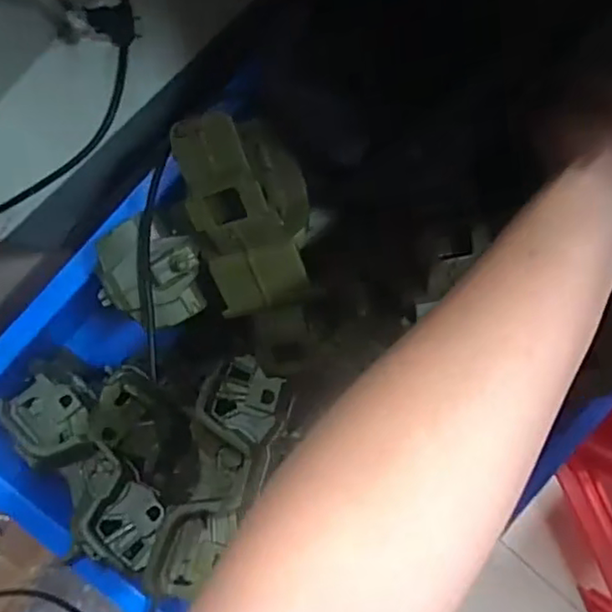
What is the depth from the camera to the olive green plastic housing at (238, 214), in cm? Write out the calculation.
Opposite edges: (219, 112), (280, 304)
Physical size parallel to the image plane ≈ 13.0 cm
Size in the image = √((280 − 219)² + (304 − 112)²) = 201 px
Focal length ≈ 630 px
Depth = focal length × physical size ÷ size in the image = 630 × 13.0 ÷ 201 = 40.7 cm
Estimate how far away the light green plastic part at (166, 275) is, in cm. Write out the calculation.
Opposite edges: (139, 214), (140, 324)
Physical size parallel to the image plane ≈ 7.5 cm
Size in the image = √((140 − 139)² + (324 − 214)²) = 110 px
Depth = focal length × physical size ÷ size in the image = 630 × 7.5 ÷ 110 = 43.0 cm
